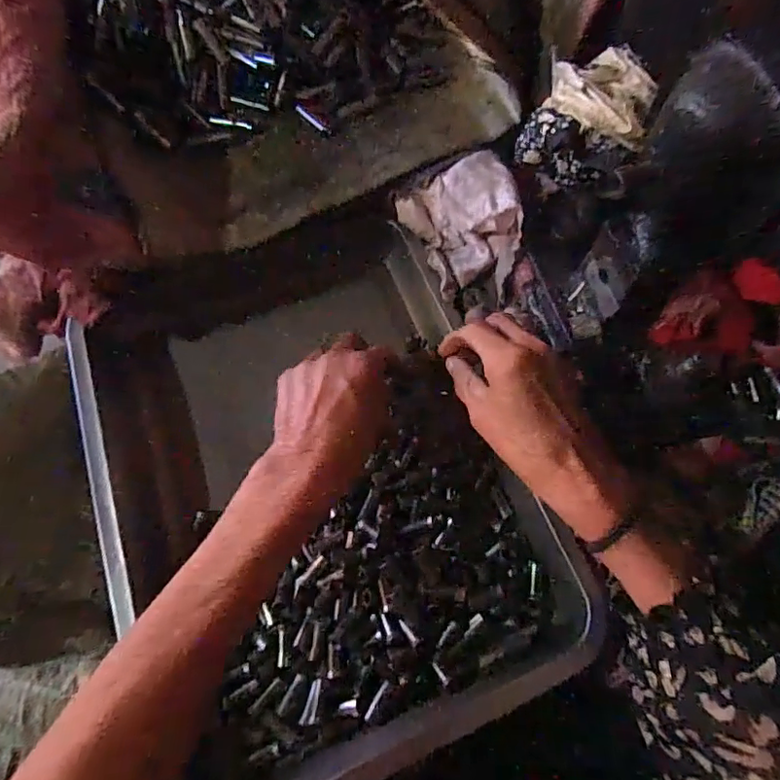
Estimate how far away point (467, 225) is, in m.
0.415
